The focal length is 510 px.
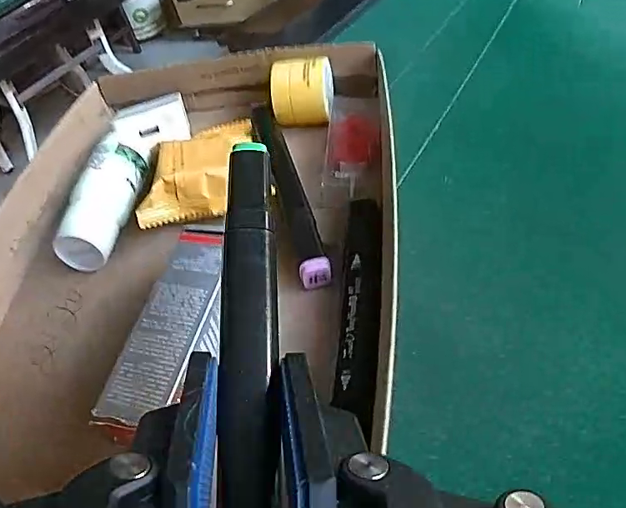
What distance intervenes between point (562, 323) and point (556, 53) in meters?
0.248

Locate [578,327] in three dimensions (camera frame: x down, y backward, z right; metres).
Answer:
(0.031, -0.191, 0.110)

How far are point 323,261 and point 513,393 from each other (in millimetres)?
94

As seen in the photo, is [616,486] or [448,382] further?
[448,382]

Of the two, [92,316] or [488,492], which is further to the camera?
[92,316]

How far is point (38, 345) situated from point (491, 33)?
15.60 inches

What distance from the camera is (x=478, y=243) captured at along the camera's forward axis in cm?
23.3

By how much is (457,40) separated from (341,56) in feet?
0.437

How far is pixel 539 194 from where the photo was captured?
246 mm

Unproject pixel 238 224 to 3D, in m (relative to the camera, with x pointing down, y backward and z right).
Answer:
(-0.008, -0.144, -0.021)

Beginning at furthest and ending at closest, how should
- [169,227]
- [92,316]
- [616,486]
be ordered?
1. [169,227]
2. [92,316]
3. [616,486]

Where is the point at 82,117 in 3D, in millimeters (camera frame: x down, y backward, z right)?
(-94, -317, -156)

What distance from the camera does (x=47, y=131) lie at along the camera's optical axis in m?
2.175

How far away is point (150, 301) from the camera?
0.624ft

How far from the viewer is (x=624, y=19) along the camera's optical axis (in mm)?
368

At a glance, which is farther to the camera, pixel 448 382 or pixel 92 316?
pixel 92 316

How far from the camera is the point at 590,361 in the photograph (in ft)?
0.588

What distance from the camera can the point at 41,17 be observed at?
126.7 cm

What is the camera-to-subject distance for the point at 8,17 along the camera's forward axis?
1.179 meters

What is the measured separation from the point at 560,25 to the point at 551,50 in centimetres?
5.5

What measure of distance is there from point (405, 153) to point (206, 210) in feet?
0.393

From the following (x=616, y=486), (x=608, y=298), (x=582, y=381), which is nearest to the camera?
(x=616, y=486)

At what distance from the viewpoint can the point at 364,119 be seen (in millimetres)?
285
